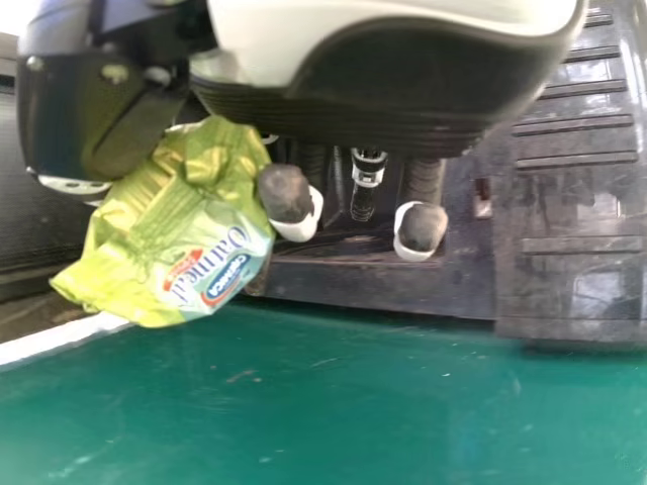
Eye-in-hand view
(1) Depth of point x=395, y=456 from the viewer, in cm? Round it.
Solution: About 13 cm from the camera.
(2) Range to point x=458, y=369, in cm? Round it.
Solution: Around 19 cm.
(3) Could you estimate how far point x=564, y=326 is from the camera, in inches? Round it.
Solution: Close to 7 in.
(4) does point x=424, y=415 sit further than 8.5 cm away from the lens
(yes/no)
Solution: yes
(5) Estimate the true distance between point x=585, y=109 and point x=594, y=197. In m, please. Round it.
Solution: Straight line: 0.05 m.
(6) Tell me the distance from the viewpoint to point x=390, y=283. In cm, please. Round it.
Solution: Depth: 27 cm.
